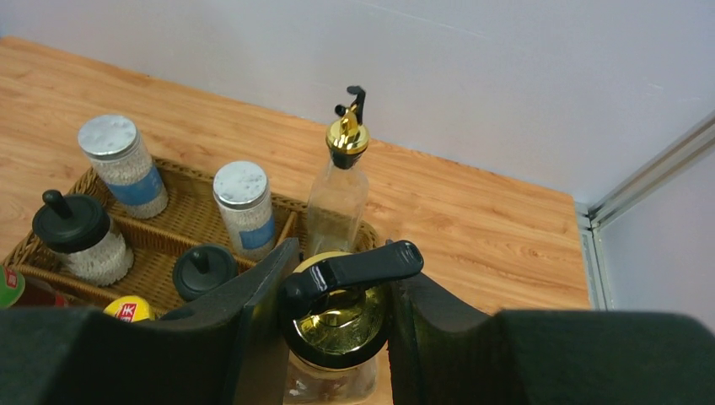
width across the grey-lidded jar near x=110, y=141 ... 5.8 cm.
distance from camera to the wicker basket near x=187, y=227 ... 50.9 cm.
